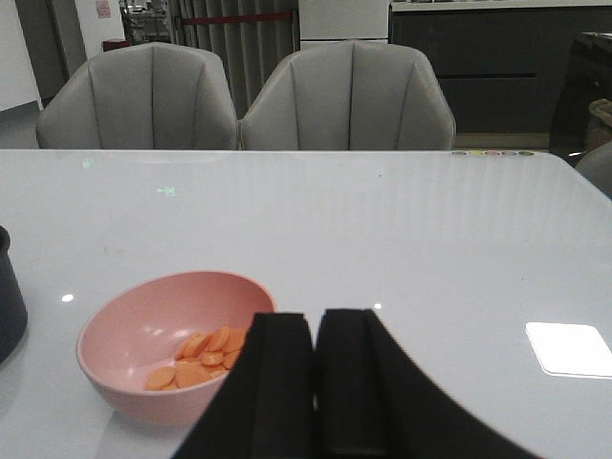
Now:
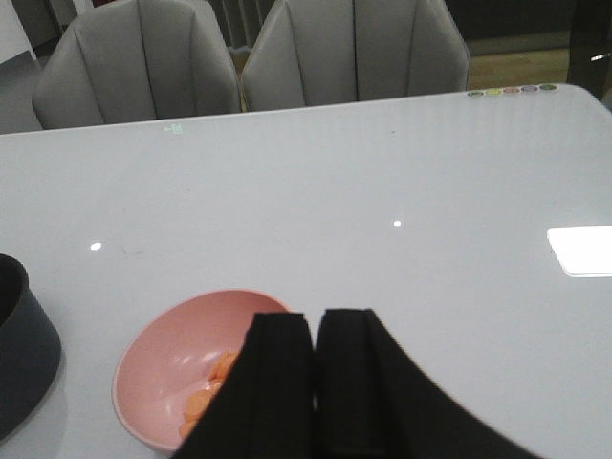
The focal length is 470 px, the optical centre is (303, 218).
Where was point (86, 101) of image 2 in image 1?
[88, 132]
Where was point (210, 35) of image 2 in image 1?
[217, 84]
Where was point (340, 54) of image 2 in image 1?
[336, 114]
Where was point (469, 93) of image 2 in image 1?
[453, 152]
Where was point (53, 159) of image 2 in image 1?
[47, 171]
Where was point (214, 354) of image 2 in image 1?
[186, 331]
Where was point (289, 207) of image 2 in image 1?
[274, 225]
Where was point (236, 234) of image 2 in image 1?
[220, 243]
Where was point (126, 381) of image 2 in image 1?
[93, 337]
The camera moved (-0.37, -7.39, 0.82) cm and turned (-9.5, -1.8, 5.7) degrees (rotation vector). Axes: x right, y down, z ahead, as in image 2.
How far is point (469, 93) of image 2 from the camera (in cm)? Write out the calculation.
In image 1: (453, 152)
Lens distortion: small
Without the rotation = (453, 152) rotated by (9.5, 1.8, -5.7) degrees = (464, 52)
Parallax in y = 52 − 93 = -41 px
Pixels from centre = 52 − 218 = -166 px
Depth = (focal length × move down − pixels from centre × move ahead) / parallax = (470 × (-7.39) − (-166) × 0.82) / (-41) = (-3473.3 − (-136.12)) / (-41) = -3337.18 / (-41) = 81.4 cm
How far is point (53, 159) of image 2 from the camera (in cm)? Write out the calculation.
In image 1: (47, 171)
Lens distortion: small
Without the rotation = (47, 171) rotated by (9.5, 1.8, -5.7) degrees = (52, 117)
Parallax in y = 117 − 159 = -42 px
Pixels from centre = 117 − 218 = -101 px
Depth = (focal length × move down − pixels from centre × move ahead) / parallax = (470 × (-7.39) − (-101) × 0.82) / (-42) = (-3473.3 − (-82.82)) / (-42) = -3390.48 / (-42) = 80.7 cm
